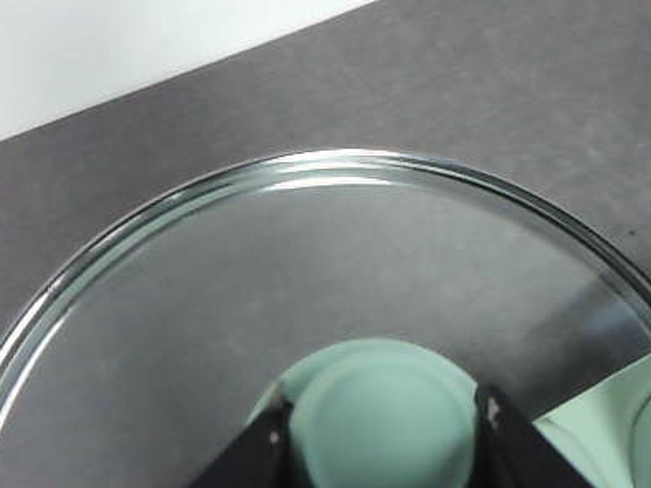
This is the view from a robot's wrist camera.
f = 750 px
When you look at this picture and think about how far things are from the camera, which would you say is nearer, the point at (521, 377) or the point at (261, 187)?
point at (261, 187)

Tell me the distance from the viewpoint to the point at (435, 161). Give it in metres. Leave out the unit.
0.177

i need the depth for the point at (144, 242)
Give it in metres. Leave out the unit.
0.166

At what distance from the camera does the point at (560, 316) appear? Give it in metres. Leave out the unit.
0.490

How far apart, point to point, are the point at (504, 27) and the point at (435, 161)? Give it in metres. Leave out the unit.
0.498

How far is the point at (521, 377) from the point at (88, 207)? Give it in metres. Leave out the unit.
0.320

